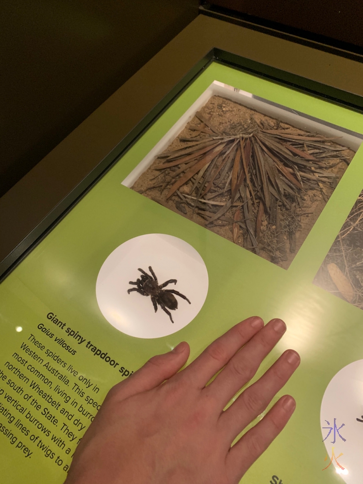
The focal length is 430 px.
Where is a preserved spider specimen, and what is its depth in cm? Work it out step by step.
Location: (157, 291)
Opposite edges: (138, 279), (189, 303)
Size in pixels = √((189 - 138)² + (303 - 279)²) = 56 px
Physical size ≈ 5.0 cm
Depth = focal length × physical size / size in pixels = 430 × 5.0 / 56 = 38.4 cm
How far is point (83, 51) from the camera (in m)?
0.444
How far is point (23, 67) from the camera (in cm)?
39.5
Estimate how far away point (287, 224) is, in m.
0.415
